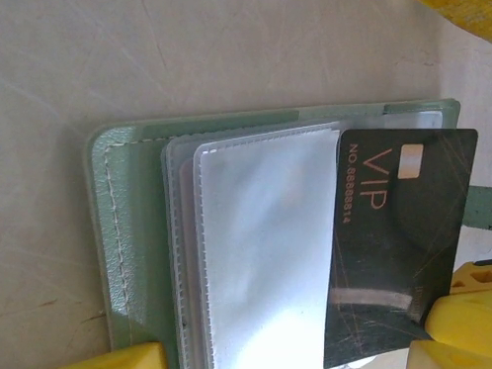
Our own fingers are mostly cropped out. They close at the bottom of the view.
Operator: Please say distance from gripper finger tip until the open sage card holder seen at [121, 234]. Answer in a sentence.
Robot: The fingertips are 48 millimeters from the open sage card holder seen at [121, 234].
